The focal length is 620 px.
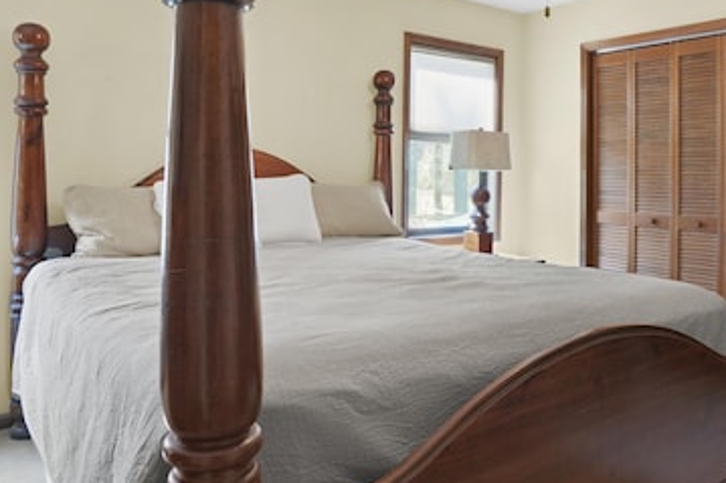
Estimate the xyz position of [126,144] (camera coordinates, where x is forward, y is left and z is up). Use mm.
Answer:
(3285, 1220, 516)

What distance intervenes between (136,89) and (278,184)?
0.88 metres

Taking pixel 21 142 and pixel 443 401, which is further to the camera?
pixel 21 142

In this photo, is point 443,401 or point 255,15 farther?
point 255,15

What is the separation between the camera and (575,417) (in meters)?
1.44

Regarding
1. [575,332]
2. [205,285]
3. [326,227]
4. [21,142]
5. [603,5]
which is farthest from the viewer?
[603,5]

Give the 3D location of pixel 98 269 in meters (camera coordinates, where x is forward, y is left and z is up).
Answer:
(2.39, 0.97, -0.09)

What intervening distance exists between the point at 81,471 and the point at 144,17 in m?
2.56

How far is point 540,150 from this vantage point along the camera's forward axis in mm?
4738

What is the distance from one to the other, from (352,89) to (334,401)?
122 inches

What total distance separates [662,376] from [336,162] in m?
2.69

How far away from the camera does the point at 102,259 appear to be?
2704 millimetres

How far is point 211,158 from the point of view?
0.78 m

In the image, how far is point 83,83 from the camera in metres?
3.13

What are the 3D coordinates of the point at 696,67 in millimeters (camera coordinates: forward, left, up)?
(3675, -2120, 1103)

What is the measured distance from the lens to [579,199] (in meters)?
4.46

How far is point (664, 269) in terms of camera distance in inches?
157

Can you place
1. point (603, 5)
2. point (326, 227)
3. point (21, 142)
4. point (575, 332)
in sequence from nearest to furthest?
point (575, 332) → point (21, 142) → point (326, 227) → point (603, 5)

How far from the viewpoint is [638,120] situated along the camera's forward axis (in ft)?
13.3

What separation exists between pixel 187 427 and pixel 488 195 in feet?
11.6

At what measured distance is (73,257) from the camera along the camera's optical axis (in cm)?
282

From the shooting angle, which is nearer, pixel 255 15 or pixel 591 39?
pixel 255 15

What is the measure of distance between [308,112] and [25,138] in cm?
156
